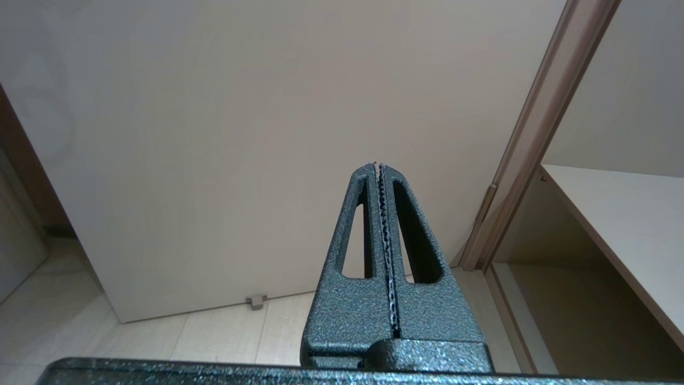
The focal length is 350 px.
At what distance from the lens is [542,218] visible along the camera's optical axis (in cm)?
91.0

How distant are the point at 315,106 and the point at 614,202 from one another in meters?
0.628

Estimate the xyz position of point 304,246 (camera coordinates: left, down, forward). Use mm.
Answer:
(96, 126, 814)

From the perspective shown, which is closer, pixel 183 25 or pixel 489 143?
pixel 183 25

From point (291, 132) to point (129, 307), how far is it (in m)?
0.559

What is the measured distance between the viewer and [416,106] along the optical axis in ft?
2.172

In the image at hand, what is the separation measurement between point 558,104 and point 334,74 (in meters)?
0.464

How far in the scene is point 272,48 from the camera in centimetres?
53.9

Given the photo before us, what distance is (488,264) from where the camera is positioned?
104.9 cm

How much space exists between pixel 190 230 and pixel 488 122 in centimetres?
65.9

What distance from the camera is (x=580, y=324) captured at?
2.915ft

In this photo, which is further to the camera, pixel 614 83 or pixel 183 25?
pixel 614 83

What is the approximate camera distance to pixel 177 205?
2.160ft

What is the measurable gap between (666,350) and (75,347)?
1.414m

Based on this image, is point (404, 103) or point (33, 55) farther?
point (404, 103)

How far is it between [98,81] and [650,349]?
1.300 metres

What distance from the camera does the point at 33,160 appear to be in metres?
0.900

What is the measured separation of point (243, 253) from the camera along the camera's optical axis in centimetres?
77.2

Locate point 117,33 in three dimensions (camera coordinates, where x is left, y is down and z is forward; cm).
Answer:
(32.1, -22.4, 47.8)

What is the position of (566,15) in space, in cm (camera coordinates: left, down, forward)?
(-39.2, -31.4, 60.5)

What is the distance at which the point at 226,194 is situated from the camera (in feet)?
2.203
